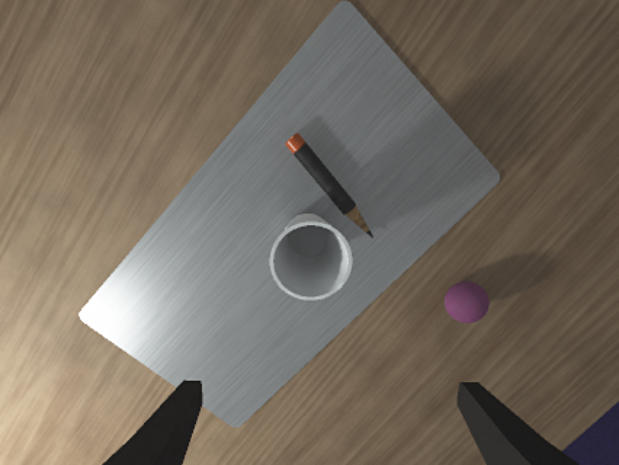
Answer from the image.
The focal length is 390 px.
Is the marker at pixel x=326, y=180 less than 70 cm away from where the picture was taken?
yes

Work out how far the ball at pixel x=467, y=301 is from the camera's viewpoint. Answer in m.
0.380 m

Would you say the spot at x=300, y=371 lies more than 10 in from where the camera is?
yes

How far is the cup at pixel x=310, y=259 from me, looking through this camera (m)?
0.389 m

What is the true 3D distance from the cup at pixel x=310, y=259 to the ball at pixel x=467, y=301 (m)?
0.159 m

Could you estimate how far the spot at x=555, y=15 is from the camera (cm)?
36.3 cm

